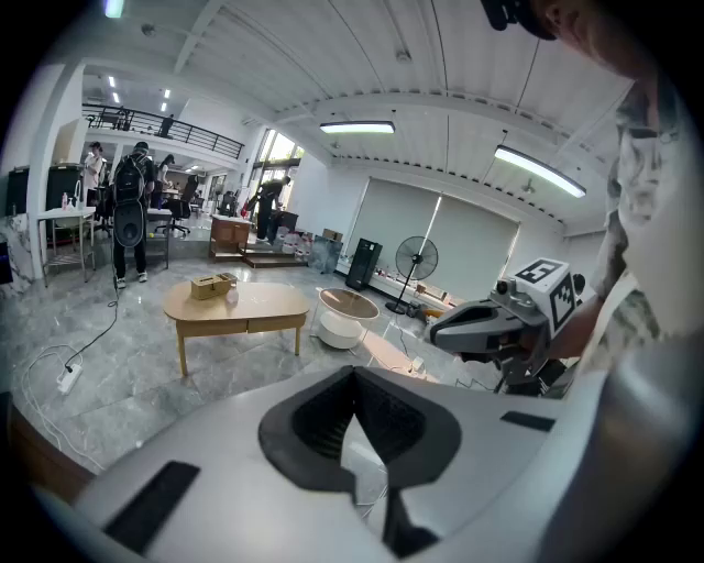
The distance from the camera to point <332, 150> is 3.54 meters.
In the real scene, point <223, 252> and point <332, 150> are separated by 3.51 meters, point to point.
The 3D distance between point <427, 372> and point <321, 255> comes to 3.21 meters.
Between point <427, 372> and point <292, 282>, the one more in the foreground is point <427, 372>.
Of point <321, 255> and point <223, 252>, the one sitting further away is point <321, 255>.
